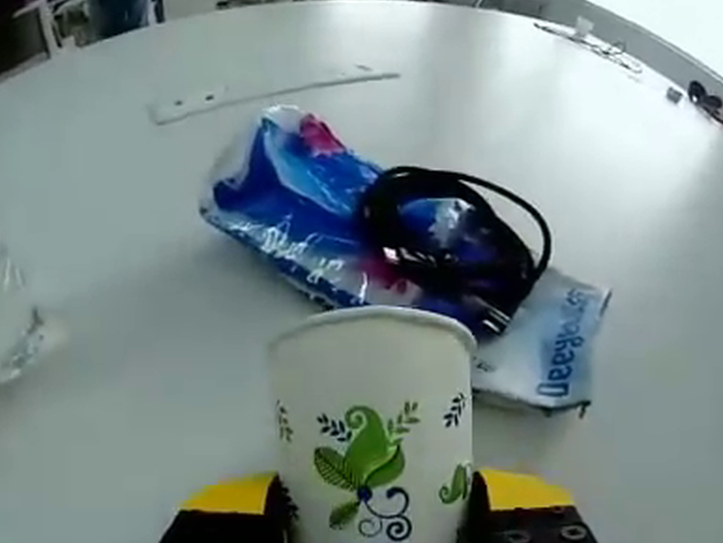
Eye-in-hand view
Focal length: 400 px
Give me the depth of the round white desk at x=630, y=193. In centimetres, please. Close to 33.2 centimetres.
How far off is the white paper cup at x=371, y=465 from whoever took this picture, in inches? Roughly 3.3 inches.
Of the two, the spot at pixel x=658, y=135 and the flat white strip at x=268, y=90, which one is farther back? The spot at pixel x=658, y=135.
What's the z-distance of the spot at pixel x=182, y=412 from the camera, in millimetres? 155 millimetres or so.
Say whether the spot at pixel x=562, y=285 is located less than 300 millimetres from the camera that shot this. Yes
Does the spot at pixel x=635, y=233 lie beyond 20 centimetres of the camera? Yes
